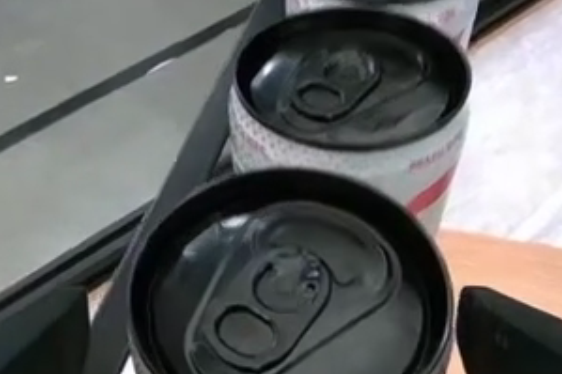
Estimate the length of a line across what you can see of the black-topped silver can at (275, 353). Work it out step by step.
True size ≈ 5.0 cm
Opposite edges: (134, 353), (448, 353)
Size in the image = 448 - 134 = 314 px
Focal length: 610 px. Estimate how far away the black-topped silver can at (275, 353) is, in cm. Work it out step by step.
Depth = focal length · true size / size in the image = 610 · 5.0 / 314 = 9.7 cm
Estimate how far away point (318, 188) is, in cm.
11.6
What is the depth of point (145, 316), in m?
0.107
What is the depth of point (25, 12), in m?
2.404
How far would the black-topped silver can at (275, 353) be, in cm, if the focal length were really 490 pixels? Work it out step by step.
Depth = focal length · true size / size in the image = 490 · 5.0 / 314 = 7.8 cm
